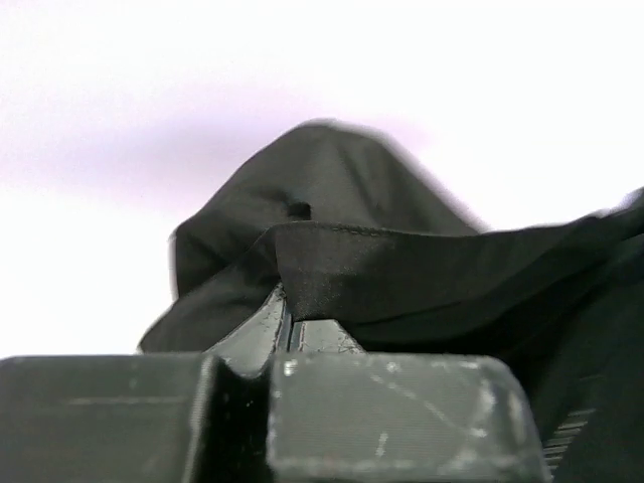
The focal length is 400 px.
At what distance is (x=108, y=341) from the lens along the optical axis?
0.581 meters

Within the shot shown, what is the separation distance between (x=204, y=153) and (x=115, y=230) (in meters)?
0.143

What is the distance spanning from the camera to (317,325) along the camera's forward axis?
0.321 ft

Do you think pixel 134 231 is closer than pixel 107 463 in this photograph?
No

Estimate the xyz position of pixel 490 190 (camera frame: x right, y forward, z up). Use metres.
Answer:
(0.243, 0.542, 0.075)

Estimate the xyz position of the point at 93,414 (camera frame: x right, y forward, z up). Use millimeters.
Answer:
(-18, 31, -14)

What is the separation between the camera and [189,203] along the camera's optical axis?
1.648 feet

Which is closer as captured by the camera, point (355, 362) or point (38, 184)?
point (355, 362)

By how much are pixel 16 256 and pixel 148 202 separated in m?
0.150

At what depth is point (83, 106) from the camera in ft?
1.230

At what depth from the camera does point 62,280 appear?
1.572 feet

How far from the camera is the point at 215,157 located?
18.91 inches

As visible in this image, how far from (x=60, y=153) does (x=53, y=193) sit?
4.8 centimetres

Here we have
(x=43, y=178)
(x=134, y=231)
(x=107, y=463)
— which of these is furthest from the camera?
(x=134, y=231)

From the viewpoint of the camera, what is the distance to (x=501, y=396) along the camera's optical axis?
32 millimetres

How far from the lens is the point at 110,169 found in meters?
0.425

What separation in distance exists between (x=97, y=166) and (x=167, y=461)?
0.454m

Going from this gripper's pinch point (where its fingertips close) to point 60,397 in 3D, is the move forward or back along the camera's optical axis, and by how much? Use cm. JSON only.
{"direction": "back", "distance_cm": 11.7}

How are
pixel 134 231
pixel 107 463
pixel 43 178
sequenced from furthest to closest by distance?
pixel 134 231, pixel 43 178, pixel 107 463

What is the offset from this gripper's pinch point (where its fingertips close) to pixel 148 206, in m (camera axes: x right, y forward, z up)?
(-0.195, 0.326, 0.063)

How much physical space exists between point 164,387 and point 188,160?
0.467 metres

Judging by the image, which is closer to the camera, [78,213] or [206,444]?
[206,444]

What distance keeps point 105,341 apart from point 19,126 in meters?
0.335

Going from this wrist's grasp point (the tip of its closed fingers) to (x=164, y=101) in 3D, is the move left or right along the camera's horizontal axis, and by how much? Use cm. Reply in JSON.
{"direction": "left", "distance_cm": 15.1}

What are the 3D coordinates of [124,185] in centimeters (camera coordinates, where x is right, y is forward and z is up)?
(-21.5, 44.4, 6.7)

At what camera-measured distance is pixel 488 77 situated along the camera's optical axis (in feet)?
1.584

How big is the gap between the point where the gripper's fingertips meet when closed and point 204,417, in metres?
0.111
